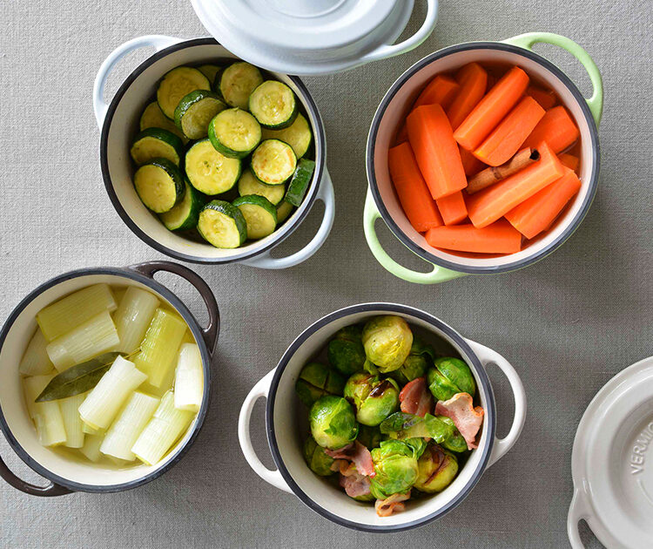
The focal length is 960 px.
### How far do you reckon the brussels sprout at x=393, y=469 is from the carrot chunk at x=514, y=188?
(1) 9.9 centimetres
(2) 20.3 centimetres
2

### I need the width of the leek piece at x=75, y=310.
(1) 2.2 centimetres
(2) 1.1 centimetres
1

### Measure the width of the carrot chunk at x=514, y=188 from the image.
1.9 centimetres

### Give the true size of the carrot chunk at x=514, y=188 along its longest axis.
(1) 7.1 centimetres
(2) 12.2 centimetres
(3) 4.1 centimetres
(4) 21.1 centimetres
1

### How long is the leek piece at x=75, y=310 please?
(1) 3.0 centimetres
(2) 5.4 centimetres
2

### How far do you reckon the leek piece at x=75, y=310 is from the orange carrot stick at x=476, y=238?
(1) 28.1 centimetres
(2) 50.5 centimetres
1

